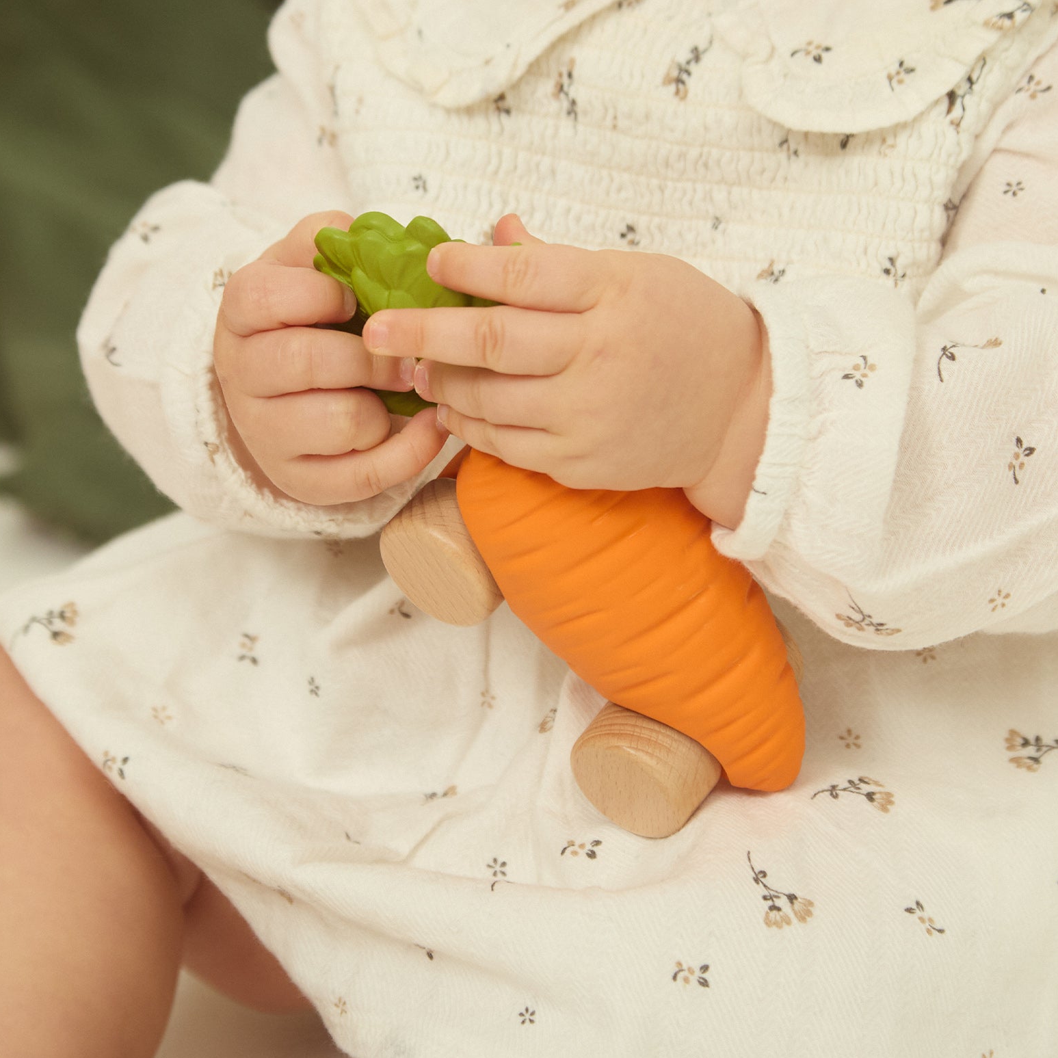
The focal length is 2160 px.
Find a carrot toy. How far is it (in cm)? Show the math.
Pixel: (592, 591)
Endpoints: (315, 238), (756, 788)
Apparent span = √((756 - 315)² + (788 - 238)²) = 705 px
True span ≈ 14.3 cm
Distance = focal length · true span / apparent span = 2160 · 14.3 / 705 = 43.8 cm
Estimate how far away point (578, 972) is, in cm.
43.5
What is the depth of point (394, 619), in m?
0.525
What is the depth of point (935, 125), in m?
0.484
